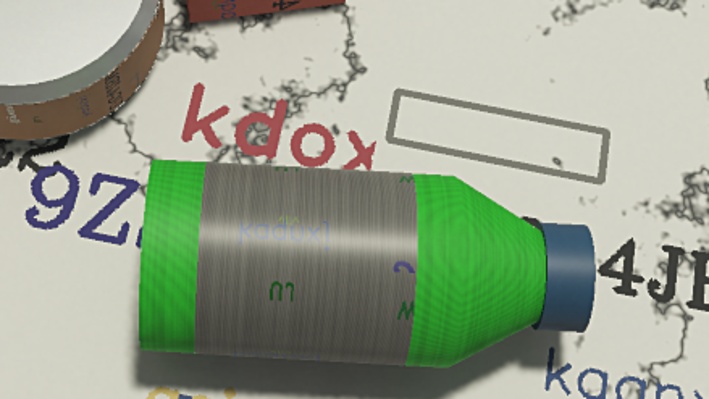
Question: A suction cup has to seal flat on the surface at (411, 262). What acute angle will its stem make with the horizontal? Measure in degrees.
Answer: 74

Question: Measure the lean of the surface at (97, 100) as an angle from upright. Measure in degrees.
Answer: 0

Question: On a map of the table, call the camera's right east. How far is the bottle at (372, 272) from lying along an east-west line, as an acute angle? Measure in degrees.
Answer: 1

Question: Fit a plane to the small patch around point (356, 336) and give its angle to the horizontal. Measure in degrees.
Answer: 64

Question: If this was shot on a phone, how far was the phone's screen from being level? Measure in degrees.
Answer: 22

